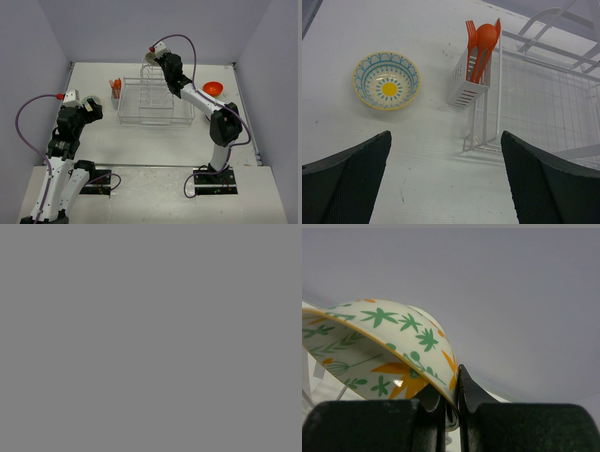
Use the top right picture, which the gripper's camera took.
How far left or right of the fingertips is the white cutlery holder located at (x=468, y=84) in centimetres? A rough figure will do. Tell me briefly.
About 3 centimetres right.
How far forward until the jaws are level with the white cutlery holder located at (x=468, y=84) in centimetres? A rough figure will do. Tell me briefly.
Roughly 17 centimetres.
